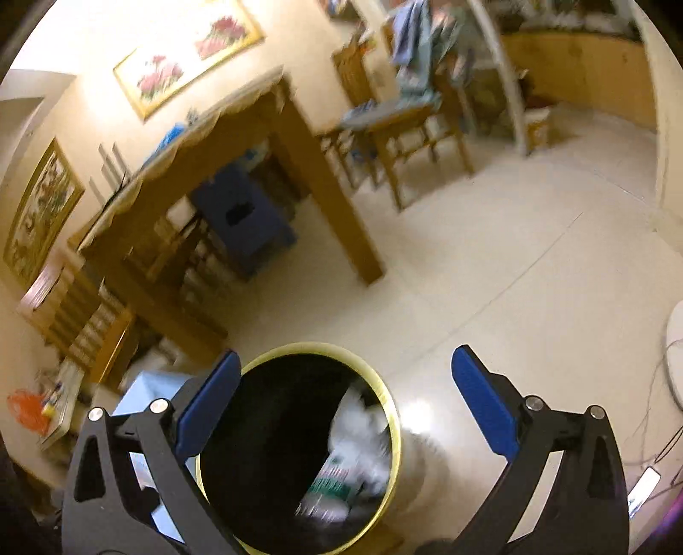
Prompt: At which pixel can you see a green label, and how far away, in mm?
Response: <337, 483>, 248 millimeters

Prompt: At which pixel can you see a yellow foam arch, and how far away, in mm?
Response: Not found

